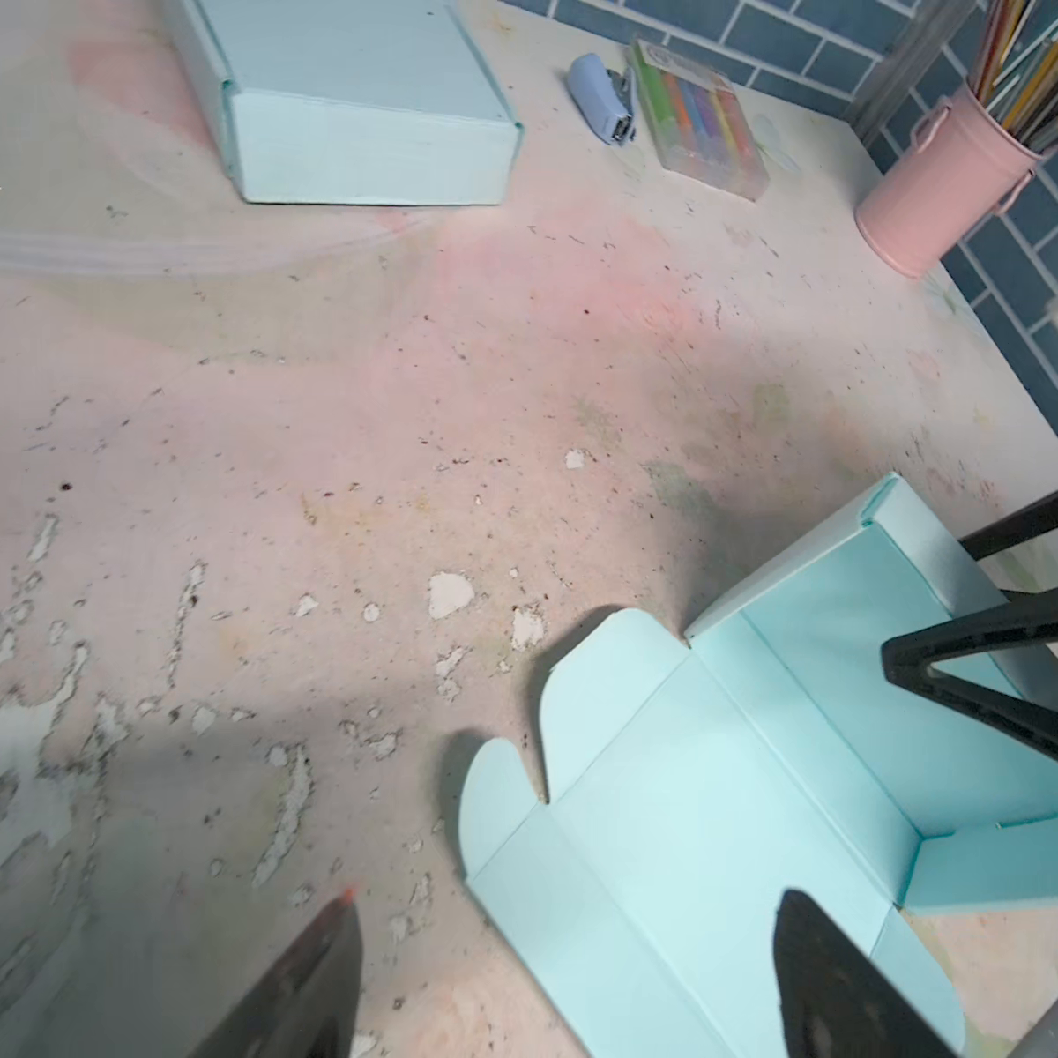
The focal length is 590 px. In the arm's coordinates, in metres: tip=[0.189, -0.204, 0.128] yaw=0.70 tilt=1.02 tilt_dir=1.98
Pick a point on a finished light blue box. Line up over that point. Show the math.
Finished light blue box: at (353, 104)
Going straight down, the gripper lands at: (395, 923)
Gap right in the image: about -0.068 m
Gap up in the image: about 0.323 m
Image right, in the arm's axes = (cos(yaw), sin(yaw)) = (cos(0.70), sin(0.70)) = (0.765, 0.644)
Image up, in the arm's axes = (-sin(yaw), cos(yaw)) = (-0.644, 0.765)
Move = gap right * image right + gap up * image up = -0.068 * (0.765, 0.644) + 0.323 * (-0.644, 0.765) = (-0.260, 0.203) m
Goal = tip + move = (0.189, -0.204) + (-0.260, 0.203) = (-0.071, -0.001) m
Distance to move = sqrt((-0.260)^2 + 0.203^2) = 0.330 m
Lined up before moving (within 0.02 m)? 0.330 >= 0.02, so no
